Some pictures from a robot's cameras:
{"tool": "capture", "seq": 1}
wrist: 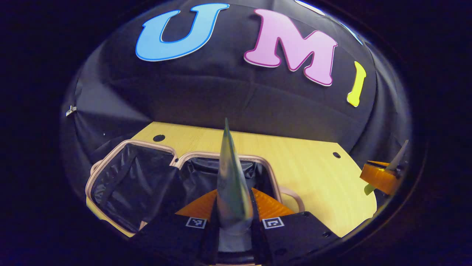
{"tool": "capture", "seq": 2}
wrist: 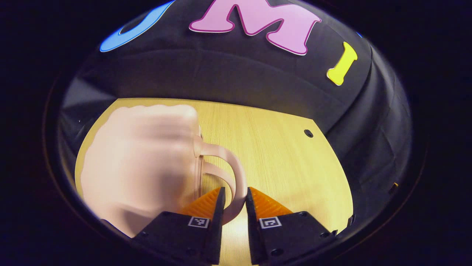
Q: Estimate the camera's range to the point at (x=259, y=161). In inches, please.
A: approximately 14.1 inches
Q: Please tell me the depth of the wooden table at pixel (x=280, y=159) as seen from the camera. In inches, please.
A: approximately 15.2 inches
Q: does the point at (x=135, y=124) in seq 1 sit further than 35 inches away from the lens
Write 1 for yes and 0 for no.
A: 0
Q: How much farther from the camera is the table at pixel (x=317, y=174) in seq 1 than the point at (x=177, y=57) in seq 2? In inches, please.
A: 4.4 inches
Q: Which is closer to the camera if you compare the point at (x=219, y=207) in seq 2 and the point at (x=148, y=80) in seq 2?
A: the point at (x=219, y=207) in seq 2
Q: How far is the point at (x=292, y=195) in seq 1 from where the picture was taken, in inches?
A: approximately 11.0 inches
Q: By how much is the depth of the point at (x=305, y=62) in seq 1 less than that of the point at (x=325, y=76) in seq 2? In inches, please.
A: 1.7 inches
